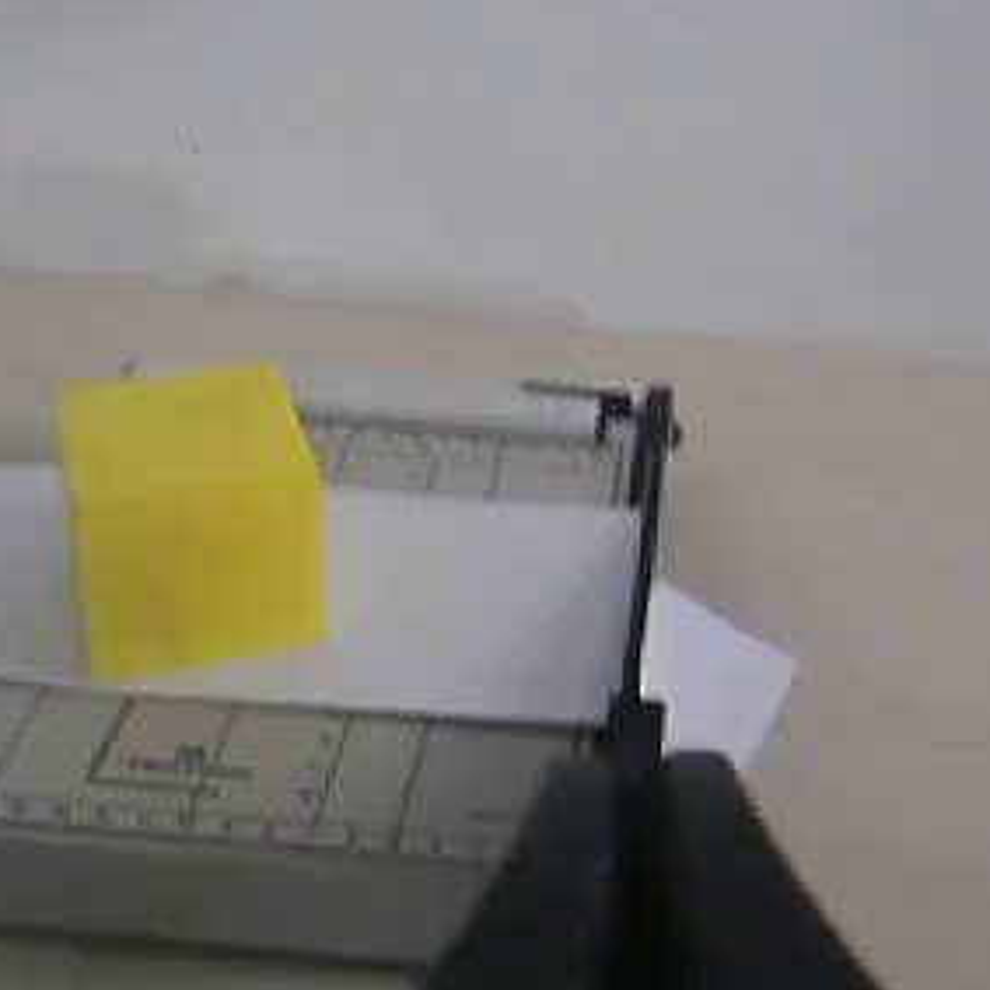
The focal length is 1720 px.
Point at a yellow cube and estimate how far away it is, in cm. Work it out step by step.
Position in the image: (197, 491)
Edge pixels: (179, 373), (213, 658)
Apparent span = √((213 − 179)² + (658 − 373)²) = 287 px
Actual span ≈ 7.9 cm
Depth = focal length × actual span ÷ apparent span = 1720 × 7.9 ÷ 287 = 47.3 cm
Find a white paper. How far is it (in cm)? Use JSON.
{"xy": [477, 610], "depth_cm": 49.3}
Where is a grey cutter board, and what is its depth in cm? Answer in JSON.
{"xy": [344, 837], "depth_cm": 41.2}
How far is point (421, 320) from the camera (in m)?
0.731
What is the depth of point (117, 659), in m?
0.453
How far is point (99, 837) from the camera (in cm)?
40.8
